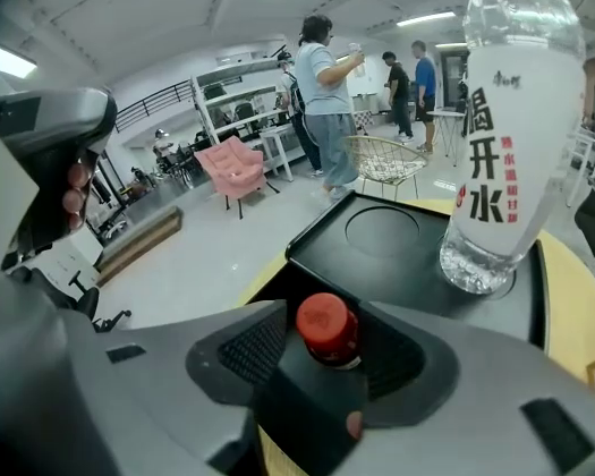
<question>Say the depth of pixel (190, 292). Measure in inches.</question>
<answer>57.8 in.</answer>
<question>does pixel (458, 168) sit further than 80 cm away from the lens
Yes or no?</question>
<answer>Yes.</answer>
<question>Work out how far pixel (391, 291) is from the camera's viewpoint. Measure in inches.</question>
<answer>5.3 in.</answer>
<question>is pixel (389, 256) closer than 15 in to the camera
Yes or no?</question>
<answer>Yes.</answer>
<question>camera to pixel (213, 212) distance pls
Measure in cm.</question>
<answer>250.7 cm.</answer>
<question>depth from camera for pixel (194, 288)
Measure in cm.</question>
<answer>149.3 cm.</answer>
